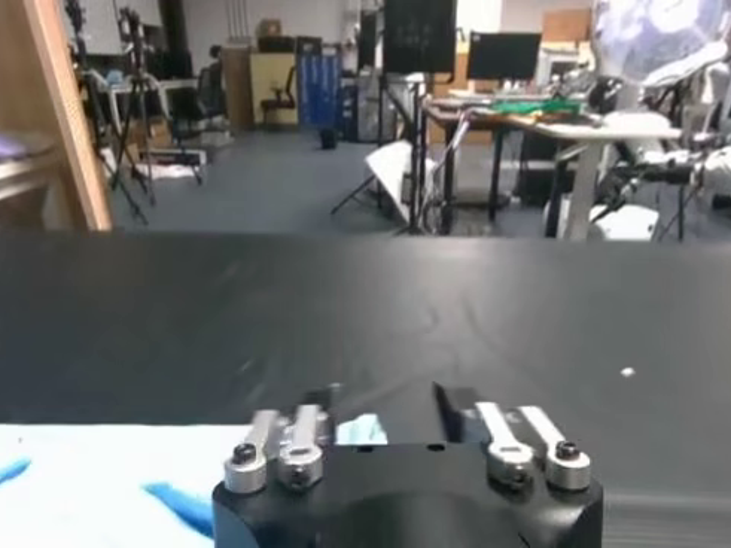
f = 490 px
which is nearer, the surface at x=176, y=174 or the surface at x=268, y=218
=> the surface at x=268, y=218
Can you tell how far the surface at x=715, y=124 is from the camera? No need to be exact.
=> 1.5 metres
What is the distance between the camera and the surface at x=645, y=486? No need to be exact.
=> 0.2 metres
Distance, the surface at x=152, y=188 to the surface at x=176, y=174? No need to be exact.
=> 0.5 metres
What depth would a depth sensor at the camera report for the surface at x=152, y=188? No need to be exact.
=> 3.9 metres
For this image, determine the depth of the surface at x=58, y=99. No need to be exact.
=> 0.9 metres
